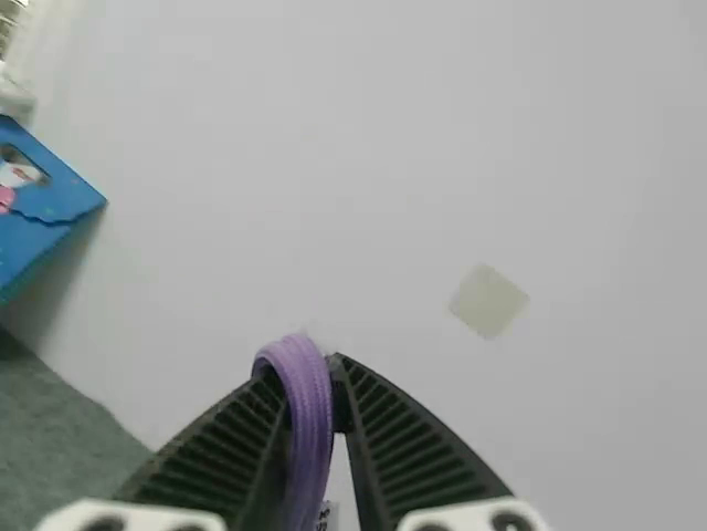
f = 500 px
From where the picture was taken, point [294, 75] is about 0.521 metres away.
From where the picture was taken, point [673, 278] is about 0.454 metres away.
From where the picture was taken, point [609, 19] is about 0.449 metres away.
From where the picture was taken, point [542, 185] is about 0.472 metres away.
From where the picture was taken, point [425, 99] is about 0.490 metres away.
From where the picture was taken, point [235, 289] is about 0.558 metres away.
